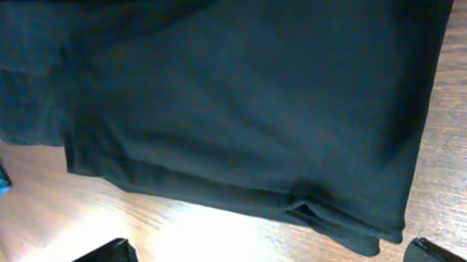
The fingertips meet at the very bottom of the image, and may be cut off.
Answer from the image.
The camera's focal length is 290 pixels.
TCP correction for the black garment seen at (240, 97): Left 0.019 m, up 0.022 m.
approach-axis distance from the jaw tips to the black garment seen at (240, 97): 0.111 m.
